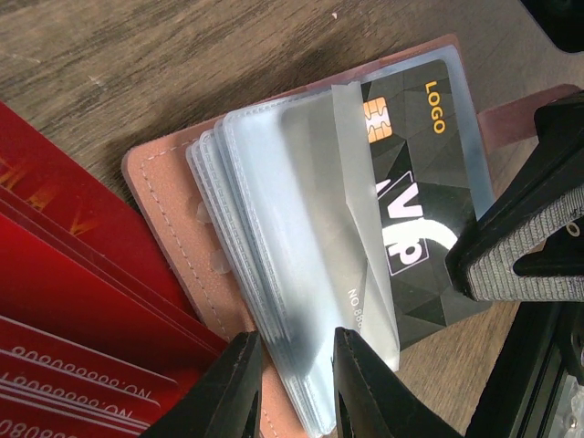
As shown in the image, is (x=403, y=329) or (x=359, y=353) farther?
(x=403, y=329)

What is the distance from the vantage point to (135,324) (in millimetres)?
74

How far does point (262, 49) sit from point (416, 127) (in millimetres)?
51

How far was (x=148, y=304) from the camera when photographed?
7.7 cm

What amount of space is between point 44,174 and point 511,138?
0.18 metres

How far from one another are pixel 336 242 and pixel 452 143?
50 mm

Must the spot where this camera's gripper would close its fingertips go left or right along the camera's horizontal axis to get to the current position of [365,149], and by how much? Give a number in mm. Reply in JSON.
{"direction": "right", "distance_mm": 19}

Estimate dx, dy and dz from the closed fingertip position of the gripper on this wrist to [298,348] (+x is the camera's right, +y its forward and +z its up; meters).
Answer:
(0.000, 0.002, 0.000)

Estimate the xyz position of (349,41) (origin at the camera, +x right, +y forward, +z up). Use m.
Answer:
(0.019, 0.127, 0.065)

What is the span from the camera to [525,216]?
0.358 ft

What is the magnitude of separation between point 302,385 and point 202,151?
0.227 ft

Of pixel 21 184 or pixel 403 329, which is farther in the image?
pixel 403 329

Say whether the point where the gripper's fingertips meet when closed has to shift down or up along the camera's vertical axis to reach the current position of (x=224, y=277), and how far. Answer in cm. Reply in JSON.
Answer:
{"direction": "up", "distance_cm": 2.0}

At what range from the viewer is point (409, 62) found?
4.14 inches

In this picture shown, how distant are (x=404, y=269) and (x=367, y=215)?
0.02m

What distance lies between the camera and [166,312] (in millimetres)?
81

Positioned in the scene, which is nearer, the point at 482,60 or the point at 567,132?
the point at 567,132

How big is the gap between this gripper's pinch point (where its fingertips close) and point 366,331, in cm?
2.6

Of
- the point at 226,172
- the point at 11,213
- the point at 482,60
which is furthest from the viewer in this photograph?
the point at 482,60

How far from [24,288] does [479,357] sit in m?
0.20

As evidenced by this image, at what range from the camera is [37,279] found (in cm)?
6.4

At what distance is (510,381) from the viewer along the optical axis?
22.1cm

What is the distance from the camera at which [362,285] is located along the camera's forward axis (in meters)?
0.11

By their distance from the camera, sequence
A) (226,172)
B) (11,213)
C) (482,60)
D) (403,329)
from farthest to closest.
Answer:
1. (482,60)
2. (403,329)
3. (226,172)
4. (11,213)

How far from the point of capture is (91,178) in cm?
7.7

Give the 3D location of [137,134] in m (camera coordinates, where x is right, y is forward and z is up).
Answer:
(-0.038, 0.085, 0.021)

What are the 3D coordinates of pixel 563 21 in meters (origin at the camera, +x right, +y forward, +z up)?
(0.094, 0.125, 0.071)
